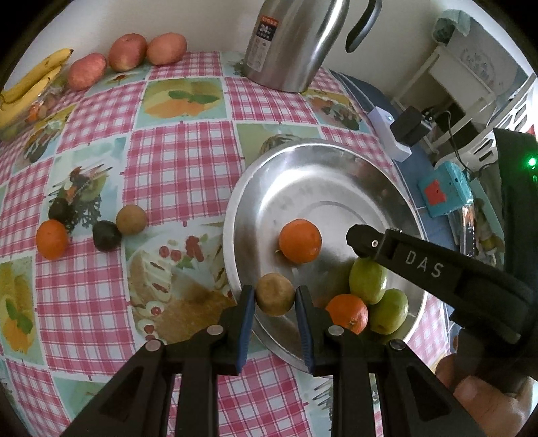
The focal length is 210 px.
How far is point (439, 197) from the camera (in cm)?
25.9
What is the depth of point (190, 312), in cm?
14.4
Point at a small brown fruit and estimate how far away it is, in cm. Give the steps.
Location: (275, 293)
Endpoints: (256, 283), (291, 306)
Apparent size = sqrt((291 - 256)^2 + (306 - 283)^2) = 42 px
Actual size: about 2.5 cm
Depth = focal length * actual size / apparent size = 210 * 2.5 / 42 = 12.5 cm
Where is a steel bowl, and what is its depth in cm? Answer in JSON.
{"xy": [336, 158], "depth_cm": 21.2}
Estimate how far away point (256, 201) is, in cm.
17.7
